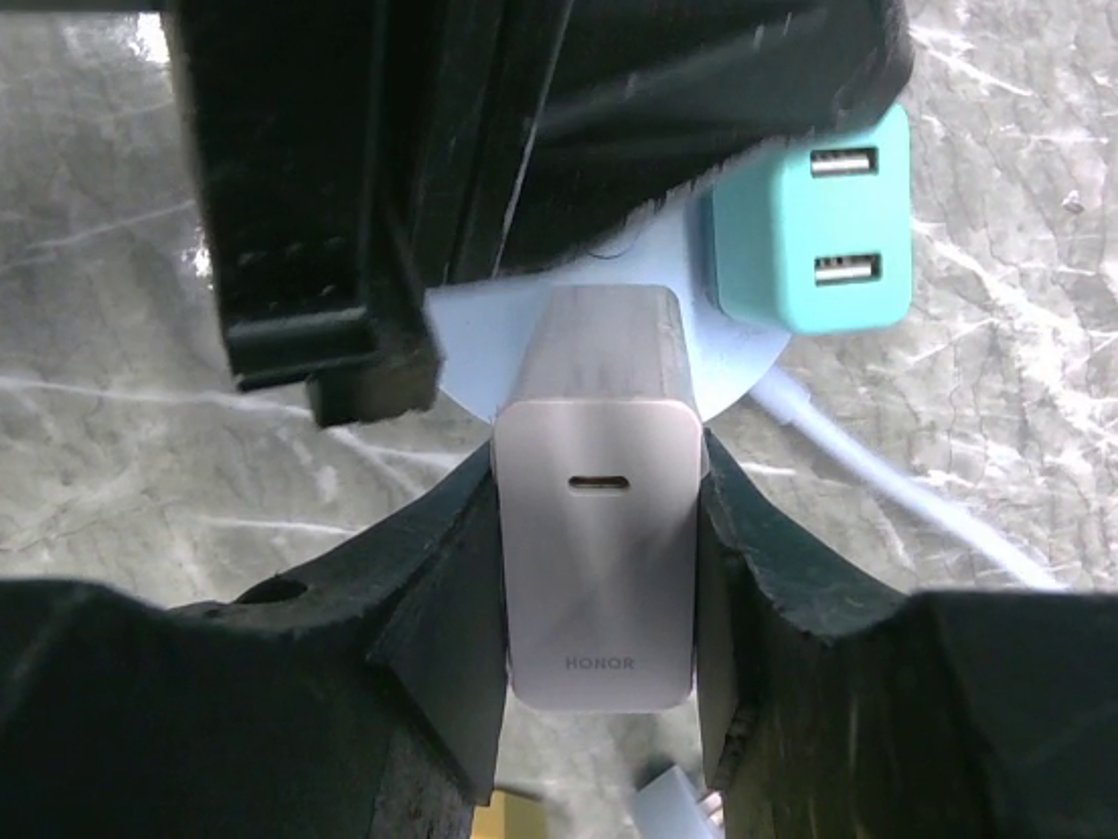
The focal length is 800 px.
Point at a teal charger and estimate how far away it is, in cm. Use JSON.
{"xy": [809, 221], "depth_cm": 13.3}
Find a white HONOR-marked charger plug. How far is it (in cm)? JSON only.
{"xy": [598, 438], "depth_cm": 10.8}
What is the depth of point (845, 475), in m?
0.224
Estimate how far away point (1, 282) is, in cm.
17.8
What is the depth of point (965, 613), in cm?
3.3
